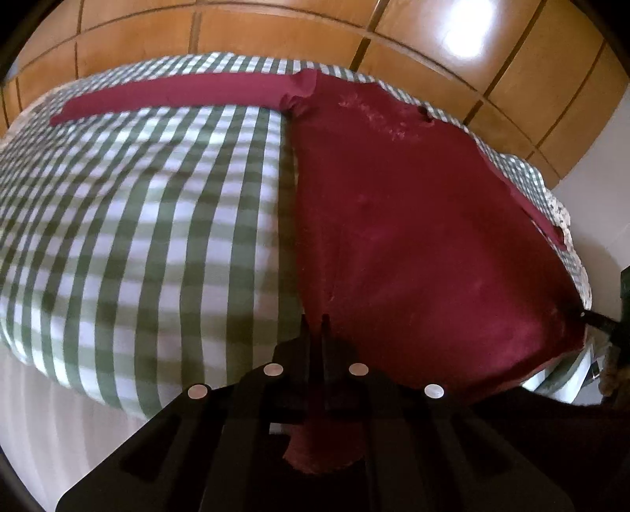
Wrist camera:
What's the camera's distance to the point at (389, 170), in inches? 8.7 in
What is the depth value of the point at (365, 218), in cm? 17.4 cm
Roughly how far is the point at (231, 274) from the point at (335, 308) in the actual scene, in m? 0.060 m
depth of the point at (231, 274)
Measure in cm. 12.6 cm
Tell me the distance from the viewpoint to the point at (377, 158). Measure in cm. 22.5 cm
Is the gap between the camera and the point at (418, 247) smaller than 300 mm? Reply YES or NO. YES
